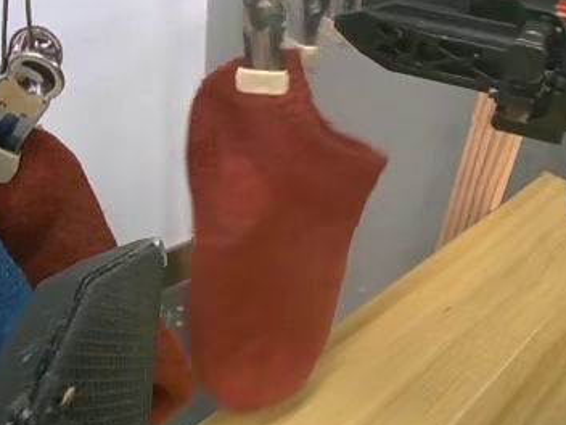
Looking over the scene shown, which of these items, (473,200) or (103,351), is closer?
(103,351)

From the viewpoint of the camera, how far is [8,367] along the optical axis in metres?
0.071

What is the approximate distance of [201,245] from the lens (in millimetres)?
299

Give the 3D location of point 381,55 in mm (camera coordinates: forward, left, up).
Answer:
(243, -38, 61)

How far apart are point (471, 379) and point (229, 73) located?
0.266 meters

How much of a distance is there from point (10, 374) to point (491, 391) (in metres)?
0.383

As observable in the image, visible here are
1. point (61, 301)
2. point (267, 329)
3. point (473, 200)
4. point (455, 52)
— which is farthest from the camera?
point (473, 200)

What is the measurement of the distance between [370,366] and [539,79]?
0.795 ft

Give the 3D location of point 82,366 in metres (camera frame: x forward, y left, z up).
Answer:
(0.075, 0.023, -0.018)

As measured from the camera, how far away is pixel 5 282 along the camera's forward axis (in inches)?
8.65

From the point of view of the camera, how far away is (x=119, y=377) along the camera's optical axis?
85 millimetres

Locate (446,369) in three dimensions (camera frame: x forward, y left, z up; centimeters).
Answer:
(41.3, -10.7, -10.3)

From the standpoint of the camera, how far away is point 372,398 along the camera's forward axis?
1.263 feet

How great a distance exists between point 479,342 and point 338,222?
198 millimetres

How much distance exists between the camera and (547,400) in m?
0.402

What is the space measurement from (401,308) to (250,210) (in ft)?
0.683

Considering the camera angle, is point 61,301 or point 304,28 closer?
point 61,301

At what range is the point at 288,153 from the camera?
27.0 cm

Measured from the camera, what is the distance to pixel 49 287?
85 millimetres

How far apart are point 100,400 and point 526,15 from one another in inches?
7.89

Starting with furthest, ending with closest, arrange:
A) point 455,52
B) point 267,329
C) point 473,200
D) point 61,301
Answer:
point 473,200 > point 267,329 > point 455,52 > point 61,301

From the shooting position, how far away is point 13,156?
8.53 inches

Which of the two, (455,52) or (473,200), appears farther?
(473,200)
